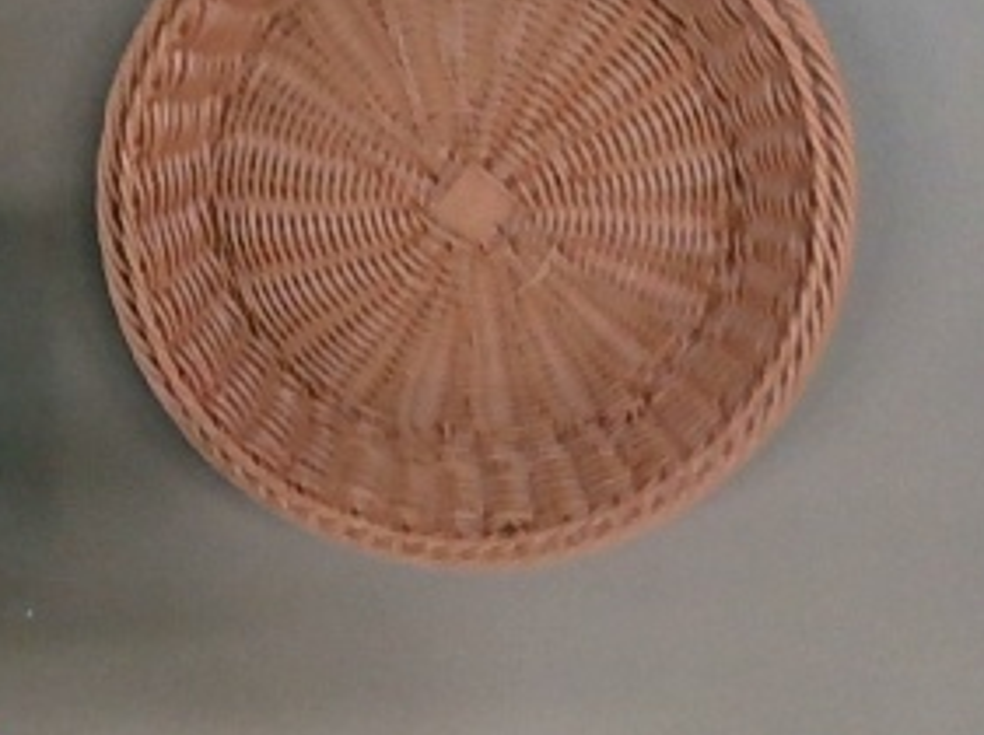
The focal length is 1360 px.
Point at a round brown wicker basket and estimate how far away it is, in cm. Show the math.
Location: (477, 166)
Opposite edges: (99, 194), (852, 194)
Size in pixels = 852 − 99 = 753 px
Real size ≈ 28.8 cm
Depth = focal length × real size / size in pixels = 1360 × 28.8 / 753 = 52.0 cm
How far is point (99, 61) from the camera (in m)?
0.566
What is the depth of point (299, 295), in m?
0.581
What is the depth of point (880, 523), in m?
0.621
